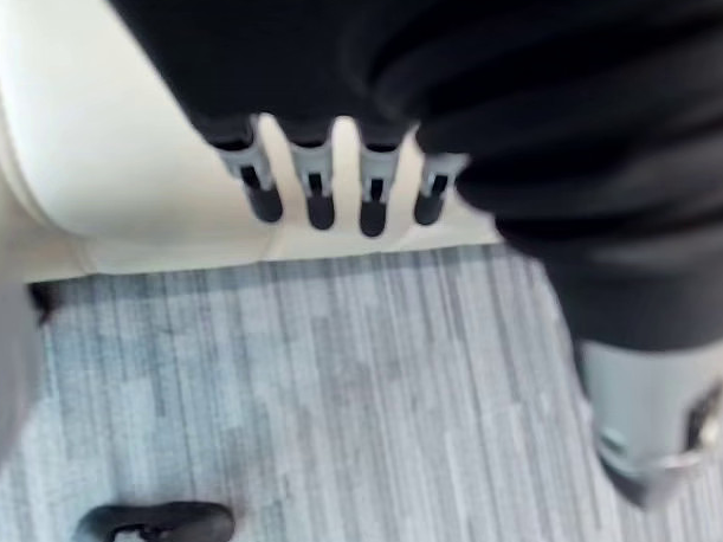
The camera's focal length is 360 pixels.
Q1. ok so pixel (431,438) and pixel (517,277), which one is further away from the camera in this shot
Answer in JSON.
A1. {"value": "pixel (517,277)"}

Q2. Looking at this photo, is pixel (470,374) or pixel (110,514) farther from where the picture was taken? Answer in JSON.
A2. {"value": "pixel (470,374)"}

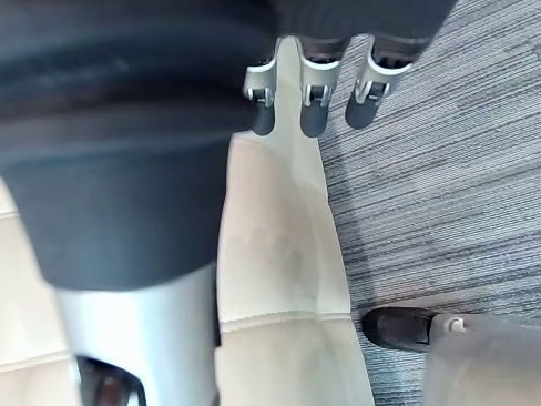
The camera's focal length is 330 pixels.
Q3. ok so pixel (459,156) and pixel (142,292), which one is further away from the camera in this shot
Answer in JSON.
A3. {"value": "pixel (459,156)"}

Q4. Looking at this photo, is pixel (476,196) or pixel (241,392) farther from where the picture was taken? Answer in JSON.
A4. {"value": "pixel (476,196)"}

